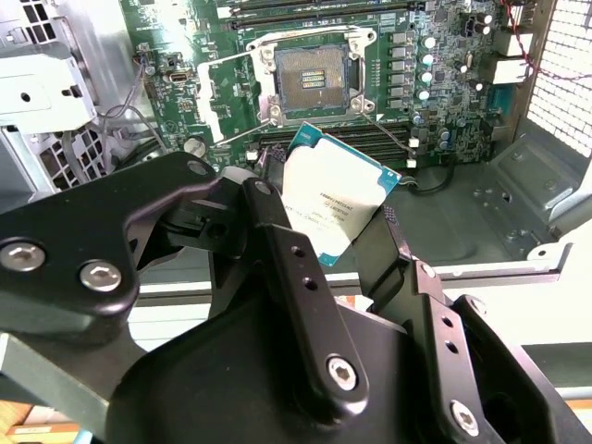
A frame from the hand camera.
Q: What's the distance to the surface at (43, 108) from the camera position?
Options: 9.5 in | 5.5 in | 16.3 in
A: 9.5 in
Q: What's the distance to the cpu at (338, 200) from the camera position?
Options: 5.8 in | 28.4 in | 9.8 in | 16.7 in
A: 5.8 in
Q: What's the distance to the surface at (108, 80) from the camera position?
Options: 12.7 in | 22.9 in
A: 12.7 in
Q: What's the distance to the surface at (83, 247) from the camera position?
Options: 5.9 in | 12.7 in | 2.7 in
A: 2.7 in
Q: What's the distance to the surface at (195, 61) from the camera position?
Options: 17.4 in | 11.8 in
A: 11.8 in
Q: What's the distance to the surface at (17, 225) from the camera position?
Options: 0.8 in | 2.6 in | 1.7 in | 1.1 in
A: 2.6 in
